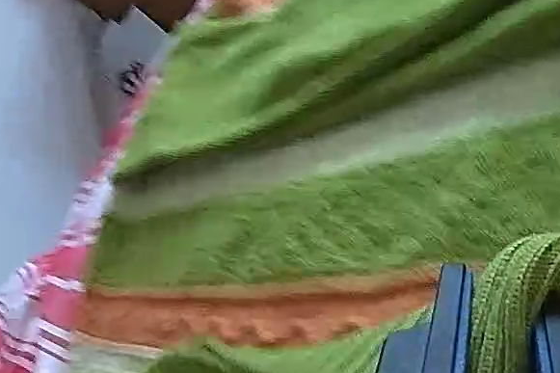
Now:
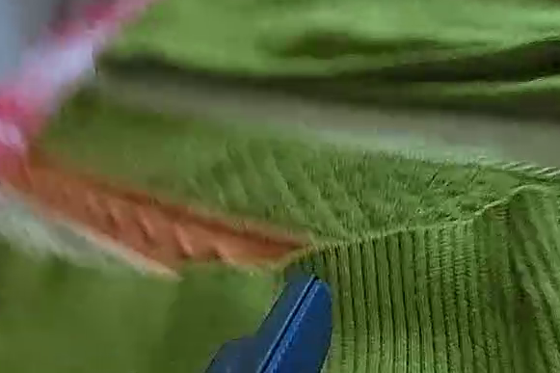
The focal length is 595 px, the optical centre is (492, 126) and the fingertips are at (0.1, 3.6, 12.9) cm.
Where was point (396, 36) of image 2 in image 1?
[361, 37]
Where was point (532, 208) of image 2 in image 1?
[528, 168]
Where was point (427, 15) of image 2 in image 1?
[386, 3]
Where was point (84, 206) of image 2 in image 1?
[141, 327]
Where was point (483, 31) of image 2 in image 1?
out of view
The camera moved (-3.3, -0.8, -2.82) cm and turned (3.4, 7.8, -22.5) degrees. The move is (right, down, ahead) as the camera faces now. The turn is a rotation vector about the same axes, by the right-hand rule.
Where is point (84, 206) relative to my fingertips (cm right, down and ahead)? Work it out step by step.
Match in image 1: (141, 327)
Lens distortion: significant, but it mostly cancels in the depth
With the camera's turn undone = (141, 327) rotated by (-3.4, -7.8, 22.5) degrees = (-50, 203)
Shift in x = -50 − 84 = -134 px
Pixels from centre = -50 − 492 = -542 px
Depth = (focal length × move right − pixels from centre × move ahead) / shift = (595 × (-3.3) − (-542) × (-2.82)) / (-134) = (-1963.5 − 1528.44) / (-134) = -3491.94 / (-134) = 26.1 cm
Right of the camera ≈ -21.9 cm
Down from the camera ≈ 4.3 cm
Offset = (right, down, depth) − fingertips = (-21.9, 4.3, 26.1) − (0.1, 3.6, 12.9) = (-22.0, 0.7, 13.2) cm
If I closed now, would that point be between the fingertips? no
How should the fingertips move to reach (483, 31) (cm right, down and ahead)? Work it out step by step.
Match in image 1: out of view, so can't triangulate
Estimated depth ≈ 26.9 cm
Right of the camera = (x − centre x) × depth / focal length = (483 − 492) × 26.9 / 595 = -0.4 cm
Down from the camera = (y − centre y) × depth / focal length = (31 − 126) × 26.9 / 595 = -4.3 cm
Offset = (right, down, depth) − fingertips = (-0.4, -4.3, 26.9) − (0.1, 3.6, 12.9) = (-0.5, -7.9, 14.0) cm
If I closed now, would that point be between the fingertips? no
